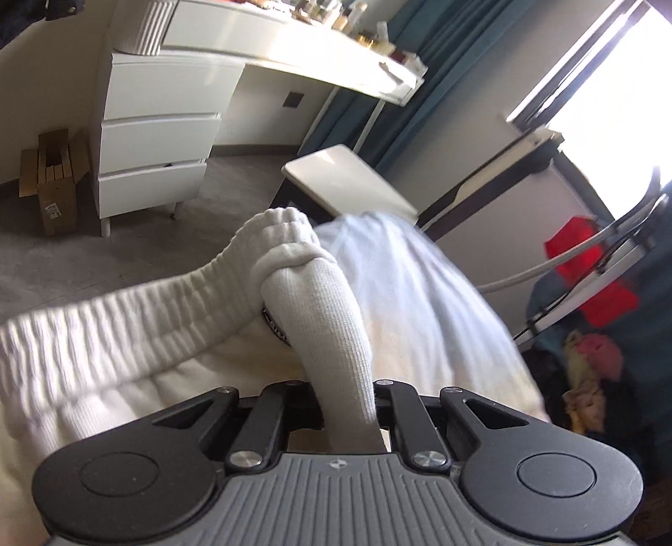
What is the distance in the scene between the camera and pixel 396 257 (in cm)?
36.4

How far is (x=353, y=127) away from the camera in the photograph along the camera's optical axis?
59.08 inches

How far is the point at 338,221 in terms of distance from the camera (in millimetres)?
384

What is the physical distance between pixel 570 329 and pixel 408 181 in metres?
1.079

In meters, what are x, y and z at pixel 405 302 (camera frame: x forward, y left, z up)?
(0.321, -0.070, -0.010)

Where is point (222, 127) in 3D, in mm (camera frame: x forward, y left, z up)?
(1250, 542, 772)

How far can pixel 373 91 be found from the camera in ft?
3.445

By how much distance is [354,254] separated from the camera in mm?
338

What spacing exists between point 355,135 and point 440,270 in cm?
138.2

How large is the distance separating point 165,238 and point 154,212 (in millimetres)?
144

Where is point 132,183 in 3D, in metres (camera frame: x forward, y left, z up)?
(0.745, 0.616, 0.324)

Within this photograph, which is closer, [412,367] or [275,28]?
[412,367]

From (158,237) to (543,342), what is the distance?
144.6 cm

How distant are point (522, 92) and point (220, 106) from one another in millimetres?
1280

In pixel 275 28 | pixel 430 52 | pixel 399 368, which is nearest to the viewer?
pixel 399 368

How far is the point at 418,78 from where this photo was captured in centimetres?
111.4

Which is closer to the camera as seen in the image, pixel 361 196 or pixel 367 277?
pixel 367 277

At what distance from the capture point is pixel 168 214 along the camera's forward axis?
3.466 feet

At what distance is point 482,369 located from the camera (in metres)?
0.318

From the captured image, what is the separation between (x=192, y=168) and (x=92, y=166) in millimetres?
350

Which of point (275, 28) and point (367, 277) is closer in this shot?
point (367, 277)

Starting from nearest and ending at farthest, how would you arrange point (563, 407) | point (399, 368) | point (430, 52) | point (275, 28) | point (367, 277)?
1. point (399, 368)
2. point (367, 277)
3. point (275, 28)
4. point (563, 407)
5. point (430, 52)

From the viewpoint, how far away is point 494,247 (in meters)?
1.348
